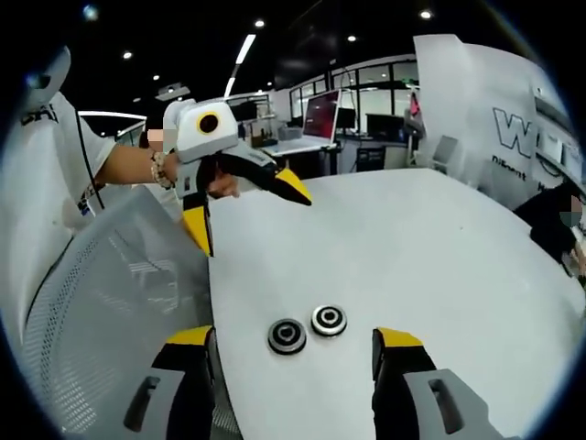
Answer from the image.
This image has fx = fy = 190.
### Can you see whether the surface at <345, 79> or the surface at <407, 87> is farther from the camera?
The surface at <345, 79> is further.

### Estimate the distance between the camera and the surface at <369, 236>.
The surface at <369, 236> sits about 35.4 centimetres away.

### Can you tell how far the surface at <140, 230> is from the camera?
Roughly 22.4 centimetres from the viewpoint.

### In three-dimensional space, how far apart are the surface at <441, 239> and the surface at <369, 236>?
About 17.0 centimetres.

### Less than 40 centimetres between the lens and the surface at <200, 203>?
Yes.

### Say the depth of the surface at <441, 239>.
I'd say 32.5 centimetres.

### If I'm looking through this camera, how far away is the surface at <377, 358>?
I'd say 7.4 centimetres.

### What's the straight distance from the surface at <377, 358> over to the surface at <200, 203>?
Looks like 19.6 centimetres.

